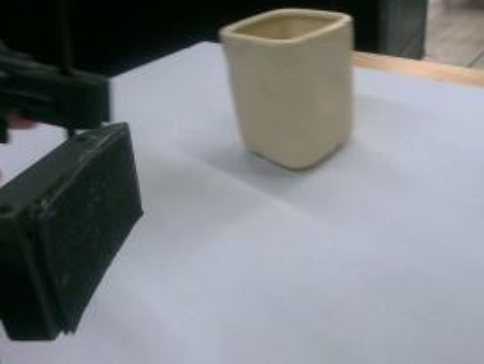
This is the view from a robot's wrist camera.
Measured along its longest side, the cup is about 134mm.
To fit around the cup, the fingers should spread 95mm.
